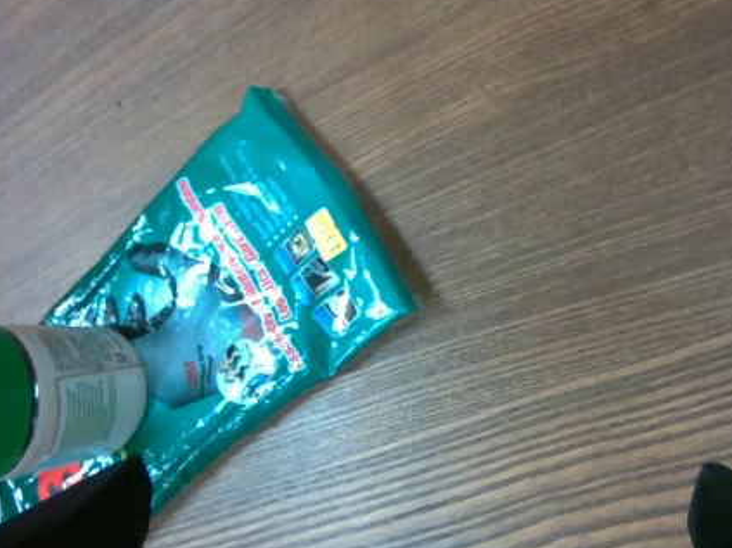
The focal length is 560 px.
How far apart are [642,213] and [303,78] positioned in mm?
174

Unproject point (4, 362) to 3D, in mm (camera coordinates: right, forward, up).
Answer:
(-141, 233, -35)

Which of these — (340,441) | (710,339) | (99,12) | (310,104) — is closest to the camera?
(710,339)

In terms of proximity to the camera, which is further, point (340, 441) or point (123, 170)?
point (123, 170)

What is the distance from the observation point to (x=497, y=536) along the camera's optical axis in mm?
219

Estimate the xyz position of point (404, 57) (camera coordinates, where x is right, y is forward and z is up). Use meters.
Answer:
(0.019, 0.262, 0.101)

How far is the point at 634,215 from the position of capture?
210 millimetres

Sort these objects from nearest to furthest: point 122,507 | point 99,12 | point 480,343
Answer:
point 122,507 → point 480,343 → point 99,12

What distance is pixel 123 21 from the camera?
0.347m

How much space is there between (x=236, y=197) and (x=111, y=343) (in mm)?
95

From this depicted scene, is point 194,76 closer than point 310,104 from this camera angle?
No

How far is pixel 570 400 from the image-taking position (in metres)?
0.213

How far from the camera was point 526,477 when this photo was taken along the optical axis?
0.217m

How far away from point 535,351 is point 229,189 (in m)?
0.158

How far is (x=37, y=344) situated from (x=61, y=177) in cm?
14.2

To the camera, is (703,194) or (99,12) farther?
(99,12)

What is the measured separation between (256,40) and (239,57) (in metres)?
0.013

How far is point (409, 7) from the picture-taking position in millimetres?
264

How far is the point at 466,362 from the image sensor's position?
23.3cm

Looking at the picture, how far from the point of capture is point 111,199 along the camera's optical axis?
1.095 ft

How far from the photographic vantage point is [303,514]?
258mm

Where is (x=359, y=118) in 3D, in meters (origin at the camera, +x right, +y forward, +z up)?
(-0.002, 0.269, 0.074)

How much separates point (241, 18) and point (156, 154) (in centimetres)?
8.7
